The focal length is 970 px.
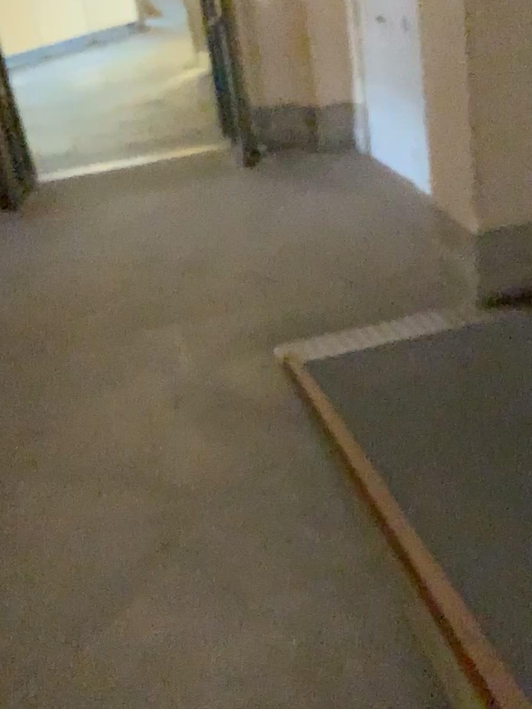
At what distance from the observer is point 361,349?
13.2 feet

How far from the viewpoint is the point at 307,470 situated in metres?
3.29

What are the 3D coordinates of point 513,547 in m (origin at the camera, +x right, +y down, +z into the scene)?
(0.63, 0.49, 2.45)

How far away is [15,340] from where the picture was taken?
478 cm

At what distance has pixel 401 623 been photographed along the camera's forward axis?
2.52 metres

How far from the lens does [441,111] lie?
4.09 metres

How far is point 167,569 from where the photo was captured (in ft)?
9.59

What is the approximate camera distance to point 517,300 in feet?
14.1

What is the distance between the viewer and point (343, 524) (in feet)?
9.76

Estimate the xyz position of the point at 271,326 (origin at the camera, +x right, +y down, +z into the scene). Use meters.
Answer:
(0.02, -0.13, 4.46)

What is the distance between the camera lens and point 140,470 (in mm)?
3481

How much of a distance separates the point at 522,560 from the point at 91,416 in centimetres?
205

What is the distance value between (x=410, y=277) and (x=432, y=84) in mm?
993

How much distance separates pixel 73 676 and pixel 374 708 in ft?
2.66

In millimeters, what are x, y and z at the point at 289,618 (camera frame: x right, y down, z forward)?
(63, 721, 2633)
